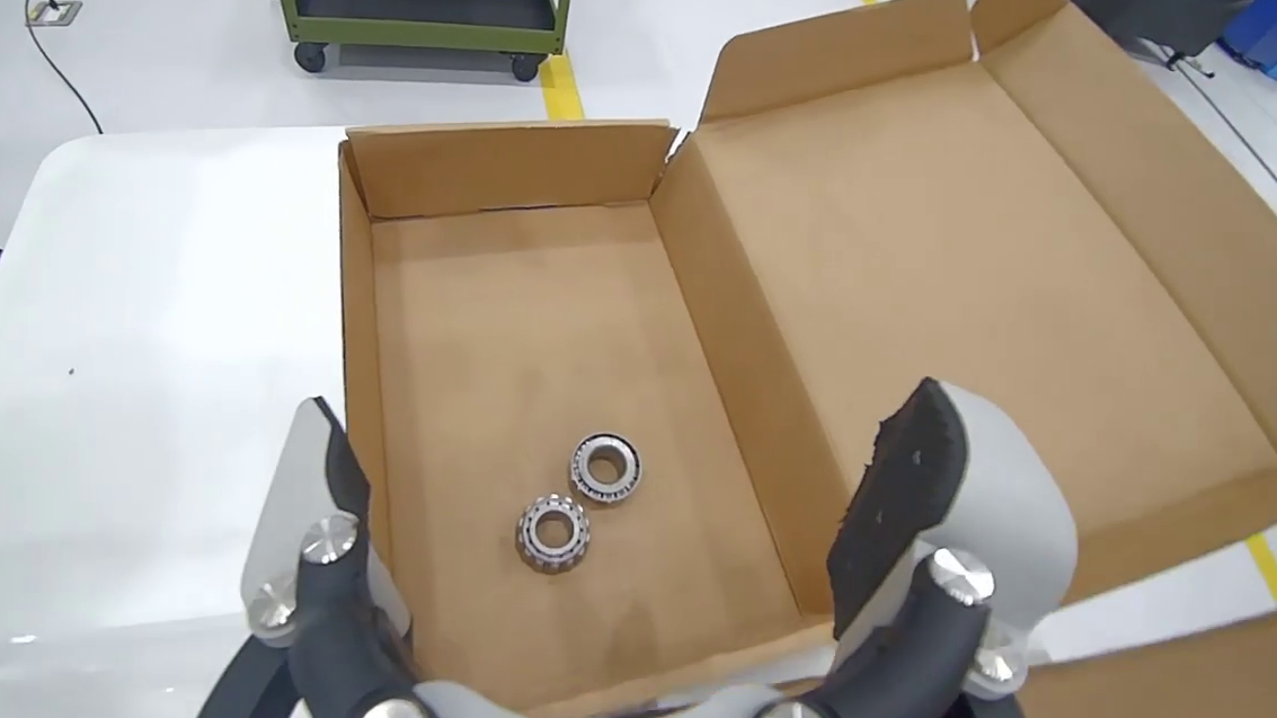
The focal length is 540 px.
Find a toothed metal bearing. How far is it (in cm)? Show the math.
Pixel: (553, 512)
Endpoints: (526, 561), (579, 507)
Apparent size = sqrt((579 - 526)^2 + (561 - 507)^2) = 76 px
True size: about 3.6 cm
Depth = focal length * true size / apparent size = 540 * 3.6 / 76 = 25.6 cm
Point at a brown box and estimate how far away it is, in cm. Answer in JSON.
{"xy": [879, 210], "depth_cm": 30.6}
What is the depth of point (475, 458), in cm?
28.9
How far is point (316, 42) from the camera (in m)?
1.20
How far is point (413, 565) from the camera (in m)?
0.26
